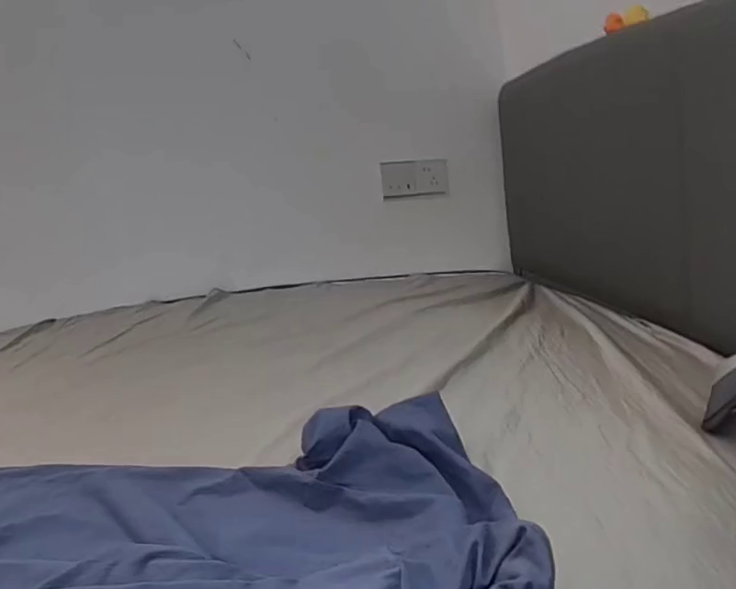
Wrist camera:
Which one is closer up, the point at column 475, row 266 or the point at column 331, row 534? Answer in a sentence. That would be the point at column 331, row 534.
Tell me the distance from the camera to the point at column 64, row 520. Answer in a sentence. It's about 0.35 meters away.
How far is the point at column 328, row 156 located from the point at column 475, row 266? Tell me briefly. approx 0.49 meters
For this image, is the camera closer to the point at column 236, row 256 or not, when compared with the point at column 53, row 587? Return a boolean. false
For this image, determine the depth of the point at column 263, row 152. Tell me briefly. About 1.33 meters from the camera.
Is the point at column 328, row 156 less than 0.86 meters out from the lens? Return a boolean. false
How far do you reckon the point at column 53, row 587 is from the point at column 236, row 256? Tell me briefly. Around 1.15 meters.
